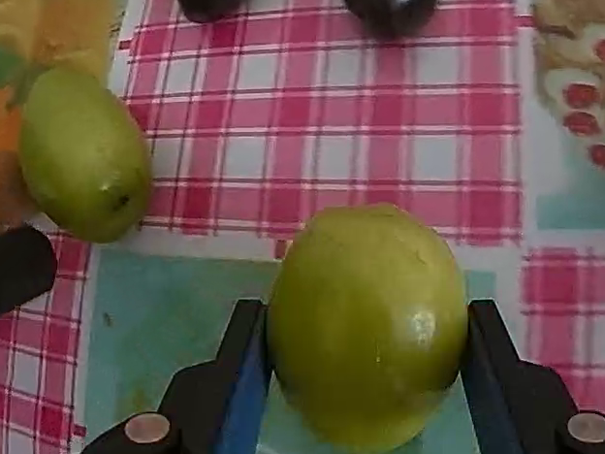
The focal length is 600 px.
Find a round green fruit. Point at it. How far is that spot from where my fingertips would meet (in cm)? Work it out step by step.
Where the fingertips would meet: at (365, 328), depth ≈ 12.9 cm
Round green fruit: at (365, 322), depth ≈ 9.7 cm
Ahead = object depth - fingertip depth = 9.7 - 12.9 = -3.2 cm
Right of the fingertips ≈ 0.0 cm
Down from the fingertips ≈ -1.0 cm
Total distance = √(ahead² + right² + down²) = √((-3.2)² + 0.0² + (-1.0)²) = 3.4 cm
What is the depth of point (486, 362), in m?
0.094
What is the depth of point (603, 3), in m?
0.151
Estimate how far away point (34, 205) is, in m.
0.166
